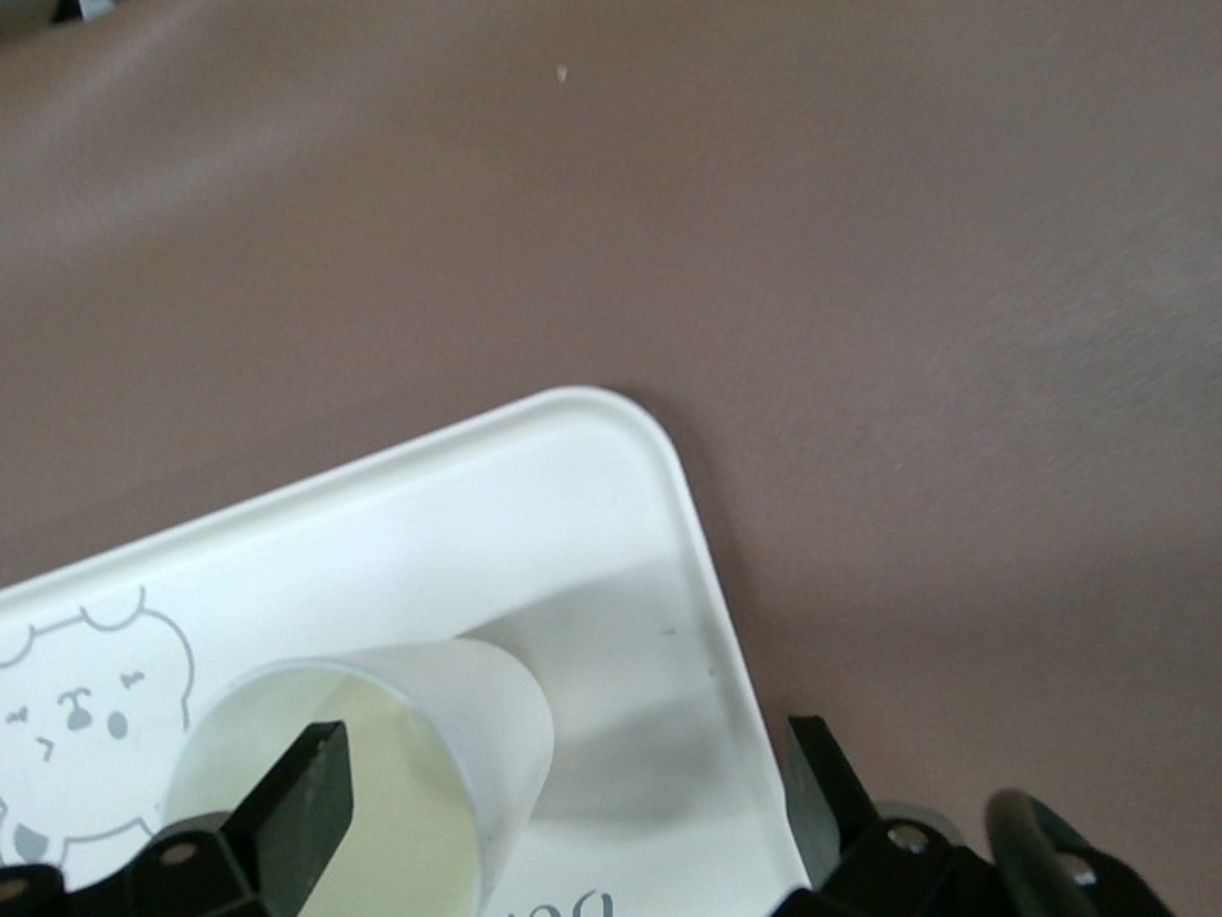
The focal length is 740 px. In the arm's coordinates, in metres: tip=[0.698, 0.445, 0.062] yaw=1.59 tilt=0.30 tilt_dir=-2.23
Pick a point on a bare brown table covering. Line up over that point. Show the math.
Bare brown table covering: pixel (892, 253)
Spot straight below the gripper: (626, 672)
Error right in the picture ≈ 0.081 m
Error up in the picture ≈ 0.122 m
Picture right, in the arm's axes = (cos(yaw), sin(yaw)) = (cos(1.59), sin(1.59)) = (-0.019, 1.000)
Picture up, in the arm's axes = (-sin(yaw), cos(yaw)) = (-1.000, -0.019)
Move = error right × picture right + error up × picture up = 0.081 × (-0.019, 1.000) + 0.122 × (-1.000, -0.019) = (-0.124, 0.079) m
Target = tip + move = (0.698, 0.445) + (-0.124, 0.079) = (0.574, 0.524) m
Distance to move = √((-0.124)² + 0.079²) = 0.147 m
Lined up before the move (within 0.02 m)? 0.147 ≥ 0.02, so no
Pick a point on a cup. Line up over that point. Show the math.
Cup: pixel (447, 721)
Spot straight below the gripper: (626, 672)
Error right in the picture ≈ -0.025 m
Error up in the picture ≈ 0.002 m
Picture right, in the arm's axes = (cos(yaw), sin(yaw)) = (cos(1.59), sin(1.59)) = (-0.019, 1.000)
Picture up, in the arm's axes = (-sin(yaw), cos(yaw)) = (-1.000, -0.019)
Move = error right × picture right + error up × picture up = -0.025 × (-0.019, 1.000) + 0.002 × (-1.000, -0.019) = (-0.002, -0.025) m
Target = tip + move = (0.698, 0.445) + (-0.002, -0.025) = (0.696, 0.420) m
Distance to move = √((-0.002)² + (-0.025)²) = 0.025 m
Lined up before the move (within 0.02 m)? 0.025 ≥ 0.02, so no
